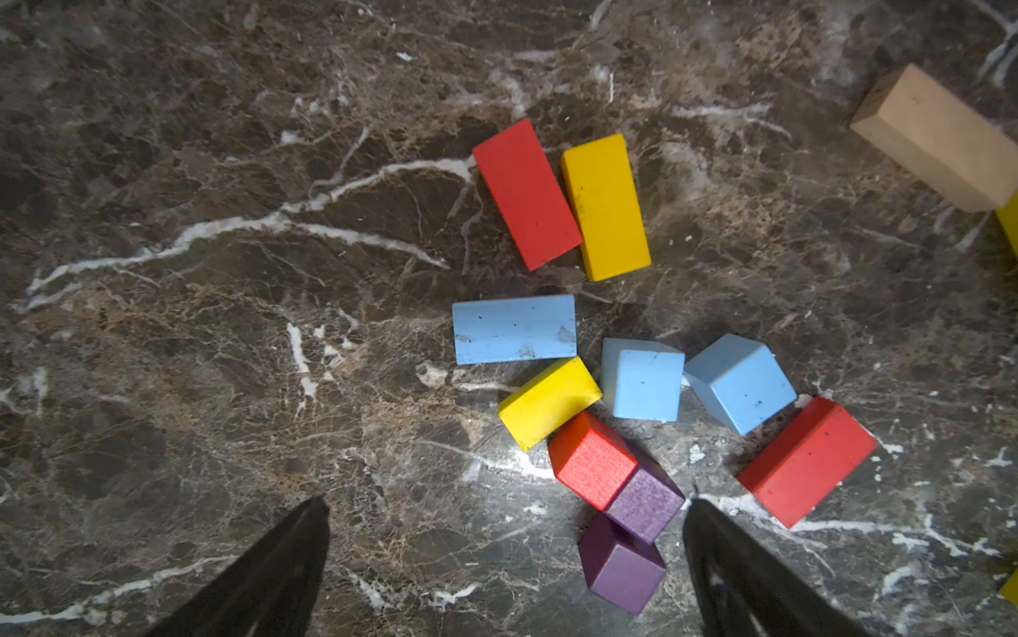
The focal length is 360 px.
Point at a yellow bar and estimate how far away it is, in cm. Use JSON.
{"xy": [595, 164], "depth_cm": 16.6}
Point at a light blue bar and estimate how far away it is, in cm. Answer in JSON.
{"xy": [503, 330], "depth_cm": 17.4}
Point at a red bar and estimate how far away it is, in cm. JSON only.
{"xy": [510, 157], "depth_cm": 16.5}
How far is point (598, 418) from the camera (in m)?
0.194
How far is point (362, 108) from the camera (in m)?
0.178
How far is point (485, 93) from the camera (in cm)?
17.6
